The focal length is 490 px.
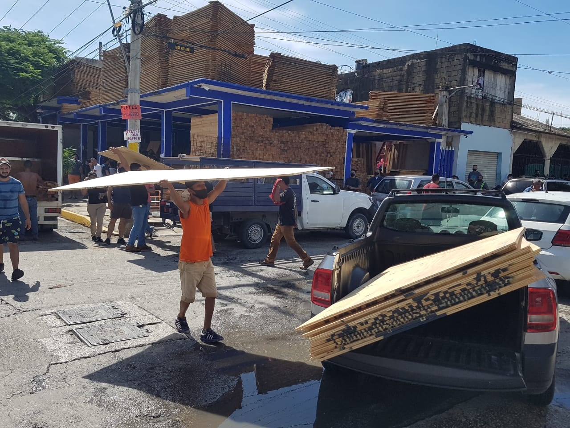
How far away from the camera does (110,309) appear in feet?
19.5

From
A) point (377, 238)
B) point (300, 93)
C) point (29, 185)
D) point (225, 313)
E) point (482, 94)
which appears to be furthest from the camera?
point (482, 94)

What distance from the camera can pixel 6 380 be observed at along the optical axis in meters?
3.97

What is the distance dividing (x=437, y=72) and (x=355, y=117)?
899 centimetres

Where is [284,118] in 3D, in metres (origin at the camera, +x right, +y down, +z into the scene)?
(-0.03, -3.88, 19.92)

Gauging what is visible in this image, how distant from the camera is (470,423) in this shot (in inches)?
136

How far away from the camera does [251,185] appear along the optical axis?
34.1 feet

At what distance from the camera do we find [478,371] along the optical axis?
3203 mm

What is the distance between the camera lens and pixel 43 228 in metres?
11.5

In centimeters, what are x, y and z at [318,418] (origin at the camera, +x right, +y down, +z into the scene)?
(24, 148, 355)

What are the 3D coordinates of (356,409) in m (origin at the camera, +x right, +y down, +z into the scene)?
(0.53, 1.46, 3.66)

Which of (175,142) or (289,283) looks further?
(175,142)

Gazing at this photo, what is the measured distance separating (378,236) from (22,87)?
74.5 ft

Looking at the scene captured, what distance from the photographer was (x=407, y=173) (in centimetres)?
2136

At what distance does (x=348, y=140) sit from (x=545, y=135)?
48.2 ft

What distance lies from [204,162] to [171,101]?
27.5 ft

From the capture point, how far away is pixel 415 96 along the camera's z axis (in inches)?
830

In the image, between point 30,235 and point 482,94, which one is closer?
point 30,235

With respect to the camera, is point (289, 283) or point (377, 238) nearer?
point (377, 238)

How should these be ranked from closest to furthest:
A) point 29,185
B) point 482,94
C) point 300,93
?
1. point 29,185
2. point 300,93
3. point 482,94

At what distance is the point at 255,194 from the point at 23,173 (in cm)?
482

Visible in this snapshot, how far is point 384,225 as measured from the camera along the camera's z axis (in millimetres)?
5141

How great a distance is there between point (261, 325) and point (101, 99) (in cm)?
1728
